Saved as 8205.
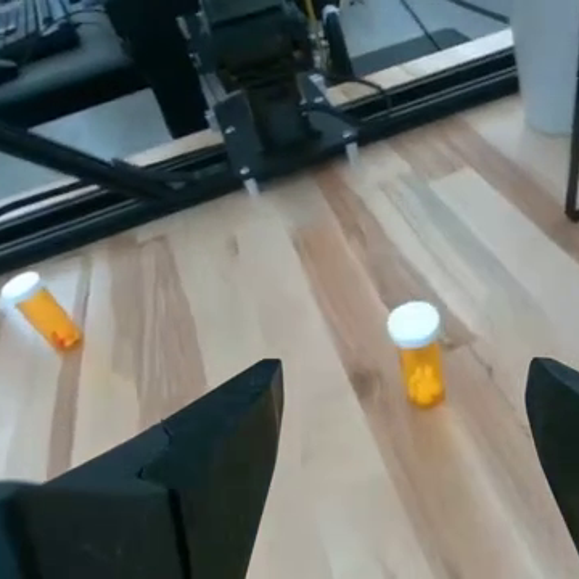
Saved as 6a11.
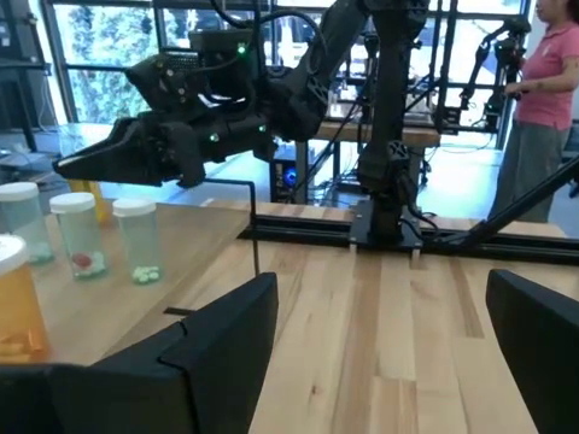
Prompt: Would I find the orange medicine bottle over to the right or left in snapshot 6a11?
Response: left

